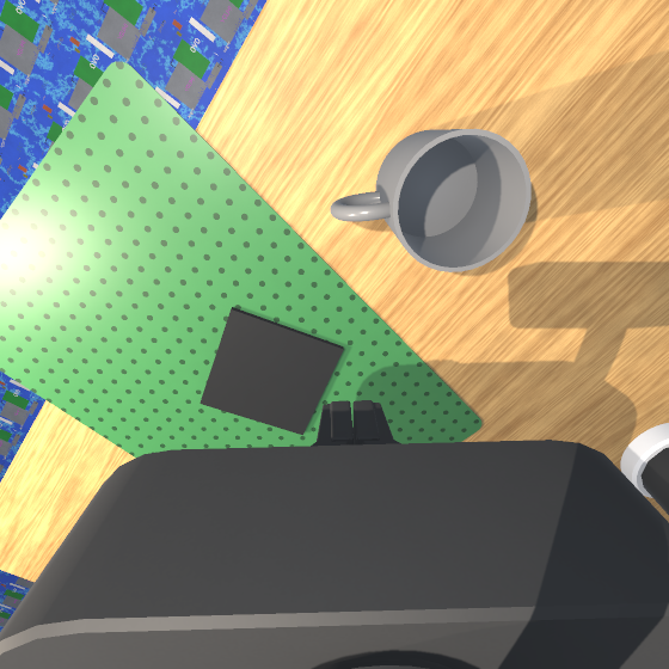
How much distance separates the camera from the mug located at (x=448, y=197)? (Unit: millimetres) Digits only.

323

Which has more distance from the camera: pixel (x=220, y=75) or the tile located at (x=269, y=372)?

pixel (x=220, y=75)

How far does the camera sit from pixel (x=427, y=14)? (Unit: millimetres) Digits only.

275

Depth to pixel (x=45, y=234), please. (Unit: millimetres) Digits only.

330

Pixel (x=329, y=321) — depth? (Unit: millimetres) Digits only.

369

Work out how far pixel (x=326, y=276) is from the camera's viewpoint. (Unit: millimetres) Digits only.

351

